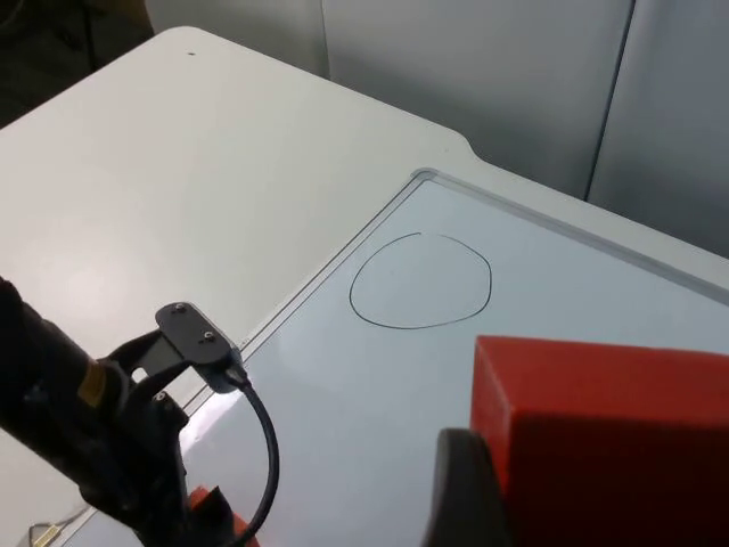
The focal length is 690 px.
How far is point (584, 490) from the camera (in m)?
0.094
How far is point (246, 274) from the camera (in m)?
0.688
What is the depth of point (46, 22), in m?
2.681
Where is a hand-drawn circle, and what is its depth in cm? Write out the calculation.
Location: (424, 279)
Edges: (353, 280), (491, 280)
Apparent span = 491 − 353 = 138 px
Real span ≈ 13.1 cm
Distance from the camera = focal length × real span ÷ apparent span = 690 × 13.1 ÷ 138 = 65.5 cm
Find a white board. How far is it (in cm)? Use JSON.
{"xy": [360, 393], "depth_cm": 58.3}
